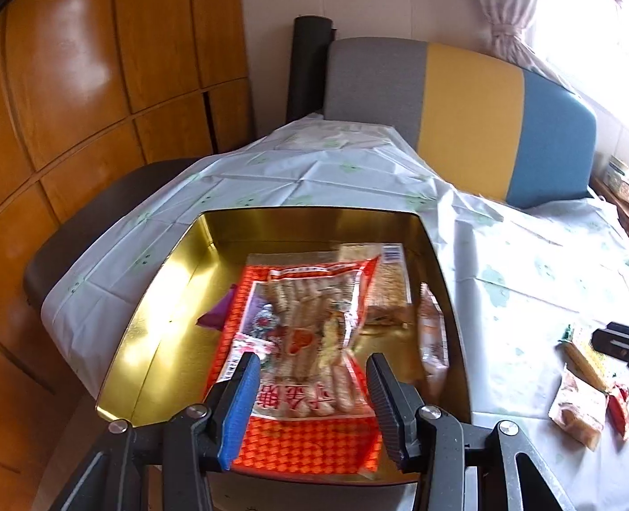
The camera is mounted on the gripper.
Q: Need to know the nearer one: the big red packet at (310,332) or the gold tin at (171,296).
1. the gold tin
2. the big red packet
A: 2.
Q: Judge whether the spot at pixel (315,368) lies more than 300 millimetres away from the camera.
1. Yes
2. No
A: 2.
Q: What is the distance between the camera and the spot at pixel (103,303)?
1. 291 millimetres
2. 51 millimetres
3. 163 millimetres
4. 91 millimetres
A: 1.
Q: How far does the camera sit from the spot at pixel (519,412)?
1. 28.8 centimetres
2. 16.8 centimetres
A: 2.
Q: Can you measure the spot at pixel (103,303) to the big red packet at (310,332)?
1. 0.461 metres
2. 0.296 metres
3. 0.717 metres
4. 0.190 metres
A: 2.
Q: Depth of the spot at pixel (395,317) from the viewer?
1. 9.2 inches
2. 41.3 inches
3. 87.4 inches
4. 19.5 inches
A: 1.
